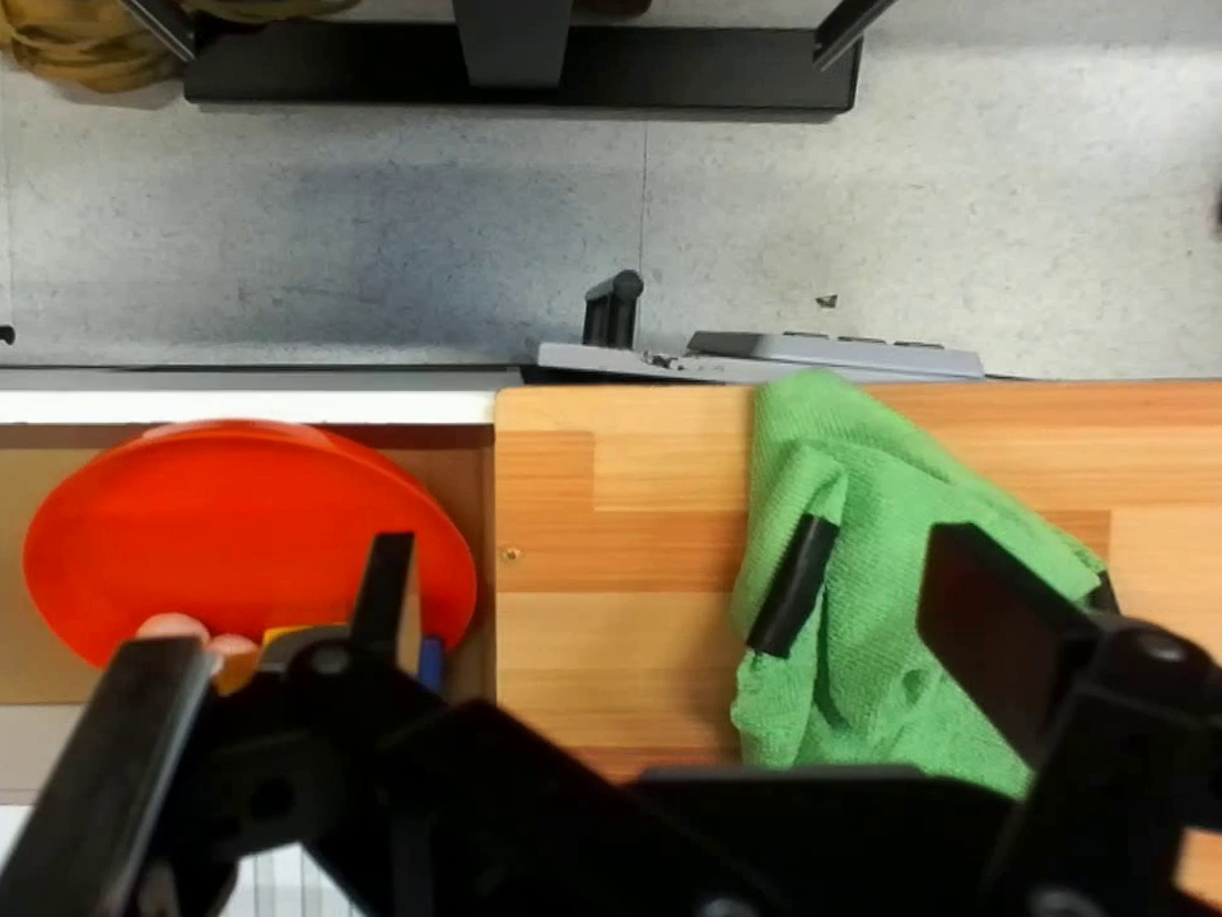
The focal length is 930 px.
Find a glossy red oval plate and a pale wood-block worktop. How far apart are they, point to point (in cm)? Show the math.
Glossy red oval plate: pixel (237, 549), depth ≈ 41.0 cm
Pale wood-block worktop: pixel (625, 637), depth ≈ 35.6 cm
Difference in the image plane ≈ 16.7 cm
Depth difference = 41.0 − 35.6 = 5.4 cm
Total distance = √(difference in the image plane² + depth difference²) = √(16.7² + 5.4²) = 17.6 cm
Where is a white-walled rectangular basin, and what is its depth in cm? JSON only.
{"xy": [84, 408], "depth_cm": 36.9}
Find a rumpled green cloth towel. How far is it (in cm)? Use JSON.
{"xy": [868, 600], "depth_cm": 32.3}
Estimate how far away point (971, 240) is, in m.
0.899
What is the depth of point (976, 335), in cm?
91.1
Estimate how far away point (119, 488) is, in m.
0.376
